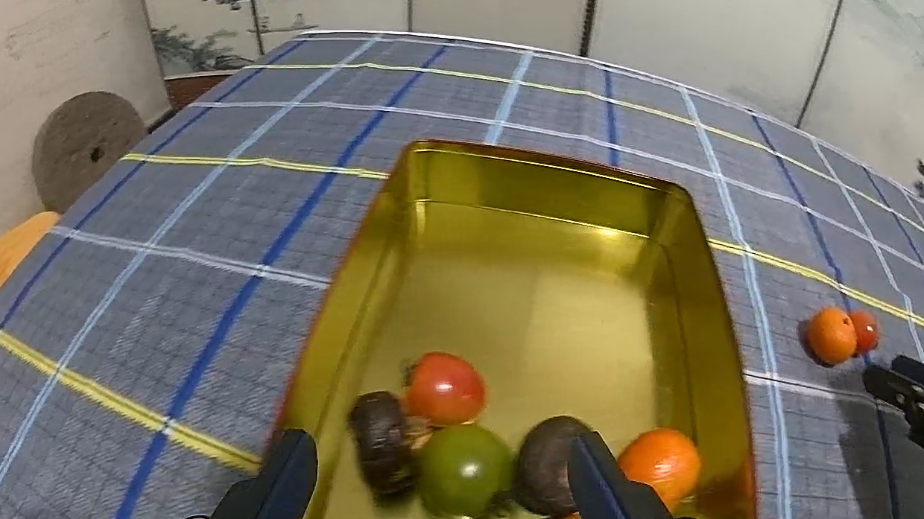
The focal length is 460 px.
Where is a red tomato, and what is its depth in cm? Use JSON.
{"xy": [445, 386], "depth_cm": 18.1}
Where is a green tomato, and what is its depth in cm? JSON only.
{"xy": [464, 470], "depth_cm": 15.6}
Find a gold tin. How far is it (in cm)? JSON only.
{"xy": [697, 290], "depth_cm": 21.6}
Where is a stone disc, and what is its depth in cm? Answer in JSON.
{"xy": [85, 155], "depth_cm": 107.8}
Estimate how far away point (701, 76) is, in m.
0.713
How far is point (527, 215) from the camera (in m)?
0.287
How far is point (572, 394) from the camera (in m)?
0.210
